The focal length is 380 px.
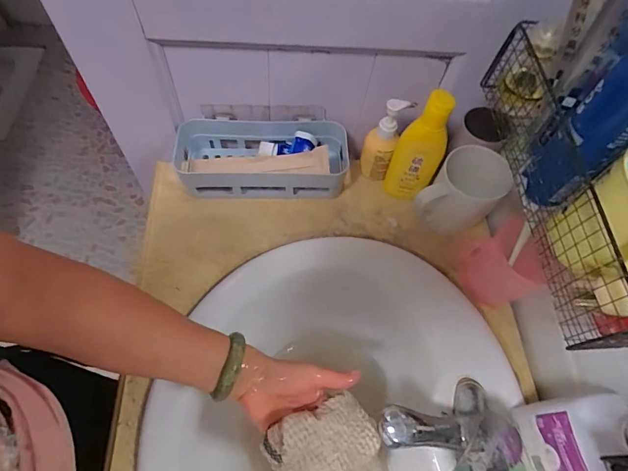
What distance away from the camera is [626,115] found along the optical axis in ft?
0.94

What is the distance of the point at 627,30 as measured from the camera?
0.919 feet

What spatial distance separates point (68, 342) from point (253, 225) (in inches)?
11.54

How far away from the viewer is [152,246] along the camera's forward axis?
0.54 meters

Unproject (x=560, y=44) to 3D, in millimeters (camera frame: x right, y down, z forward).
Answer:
(223, -173, 348)

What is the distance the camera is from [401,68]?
51.3 cm

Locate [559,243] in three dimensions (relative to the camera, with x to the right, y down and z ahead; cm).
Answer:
(21.0, 0.7, 32.9)

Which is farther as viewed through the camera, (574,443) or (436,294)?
(436,294)

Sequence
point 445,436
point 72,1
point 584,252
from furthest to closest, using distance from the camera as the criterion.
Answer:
point 72,1 → point 445,436 → point 584,252

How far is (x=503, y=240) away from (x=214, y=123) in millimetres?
428

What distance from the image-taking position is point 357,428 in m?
0.39

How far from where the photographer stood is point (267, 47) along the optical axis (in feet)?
1.54

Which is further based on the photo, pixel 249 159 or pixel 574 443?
pixel 249 159

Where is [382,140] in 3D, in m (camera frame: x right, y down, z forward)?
(0.100, -0.139, 0.559)

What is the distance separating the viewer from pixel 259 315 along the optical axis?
538 mm

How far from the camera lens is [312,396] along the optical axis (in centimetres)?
39.9

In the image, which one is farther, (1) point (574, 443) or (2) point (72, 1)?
(2) point (72, 1)

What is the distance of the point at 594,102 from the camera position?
29.9 cm

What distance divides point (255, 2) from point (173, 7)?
85 millimetres

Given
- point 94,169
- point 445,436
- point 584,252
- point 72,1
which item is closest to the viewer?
point 584,252

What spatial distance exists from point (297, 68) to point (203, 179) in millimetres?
194

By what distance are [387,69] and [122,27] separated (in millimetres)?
340

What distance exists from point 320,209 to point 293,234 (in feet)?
0.19
